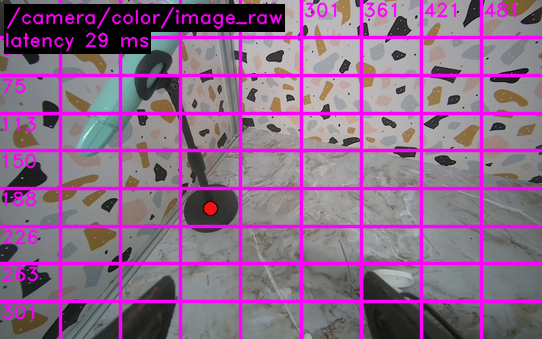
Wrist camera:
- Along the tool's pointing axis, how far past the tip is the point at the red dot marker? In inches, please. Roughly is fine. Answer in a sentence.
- The approach-axis offset between the TCP and the point at the red dot marker is 10 inches.
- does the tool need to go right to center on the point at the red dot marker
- No.
